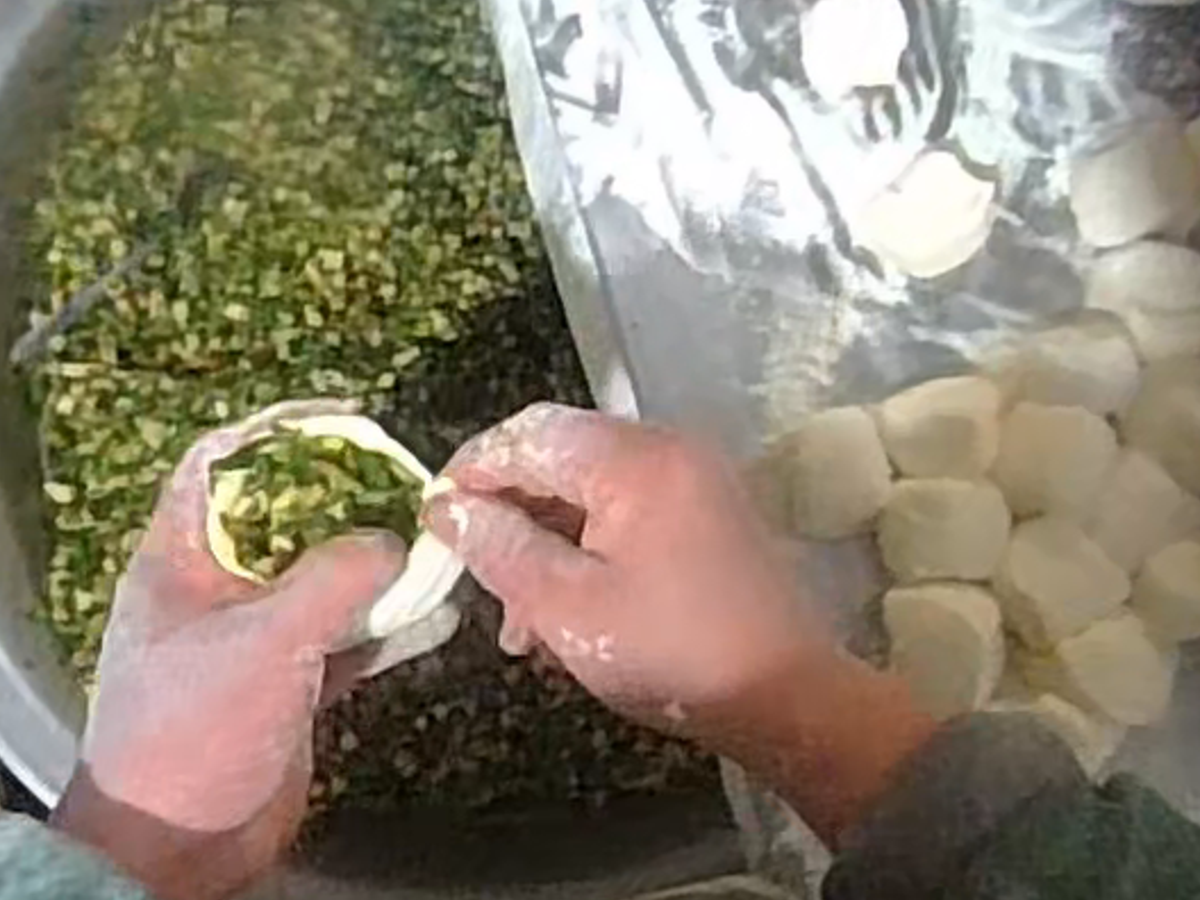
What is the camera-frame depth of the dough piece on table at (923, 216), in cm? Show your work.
Edge pixels: (881, 270), (989, 180)
Actual size parallel to the image plane: about 6.3 cm
Size in pixels = sqrt((989 - 881)^2 + (270 - 180)^2) = 141 px
Focal length: about 1430 px
Depth = focal length * actual size / size in pixels = 1430 * 6.3 / 141 = 63.9 cm
